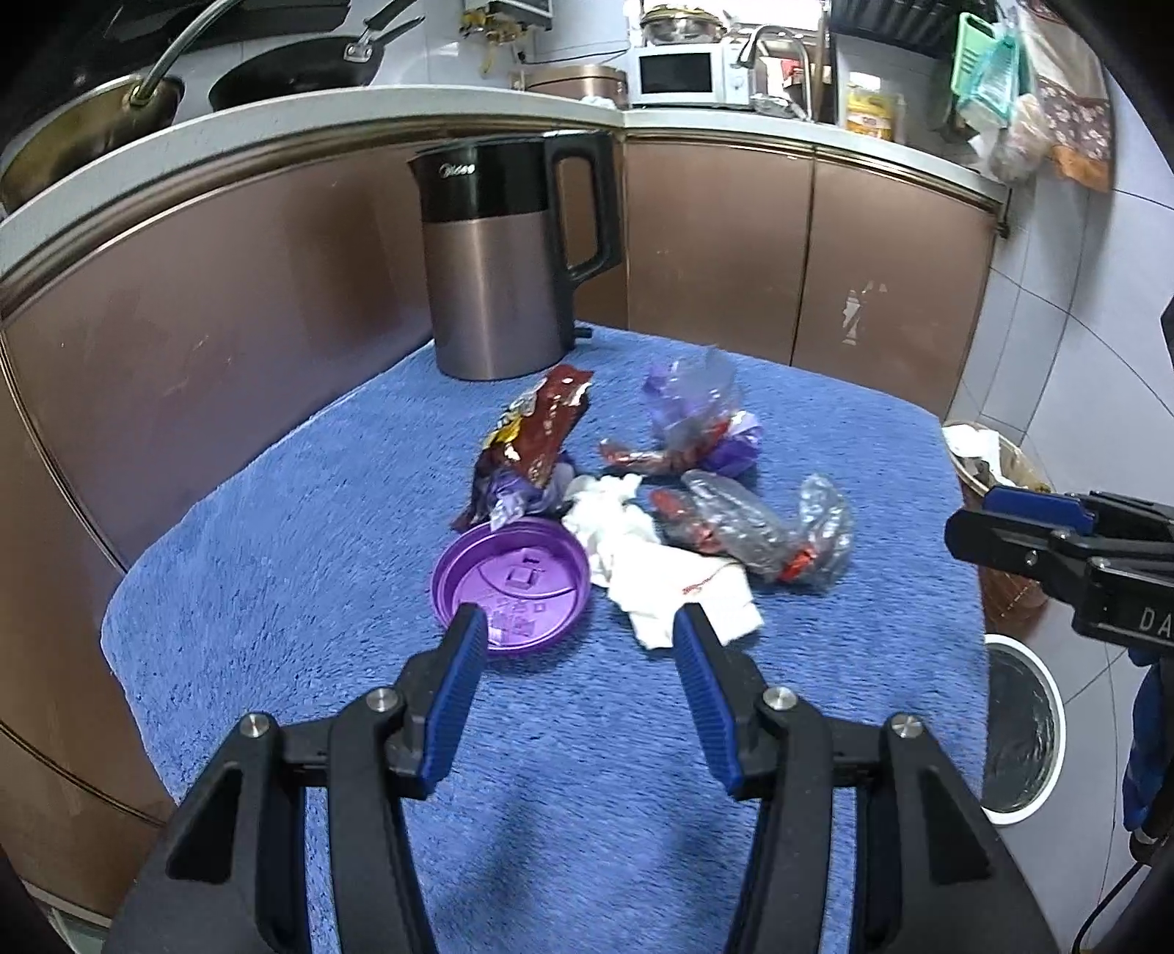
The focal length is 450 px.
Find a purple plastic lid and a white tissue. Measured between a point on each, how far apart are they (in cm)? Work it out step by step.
Purple plastic lid: at (527, 574), depth ≈ 23.2 cm
White tissue: at (650, 577), depth ≈ 21.5 cm
Gap in the image plane ≈ 6.1 cm
Depth gap = 23.2 − 21.5 = 1.7 cm
Total distance = √(gap in the image plane² + depth gap²) = √(6.1² + 1.7²) = 6.3 cm
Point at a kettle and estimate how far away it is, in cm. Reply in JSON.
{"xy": [503, 282], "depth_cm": 36.8}
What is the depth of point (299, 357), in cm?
37.3
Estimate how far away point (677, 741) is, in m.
0.167
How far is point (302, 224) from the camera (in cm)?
31.5
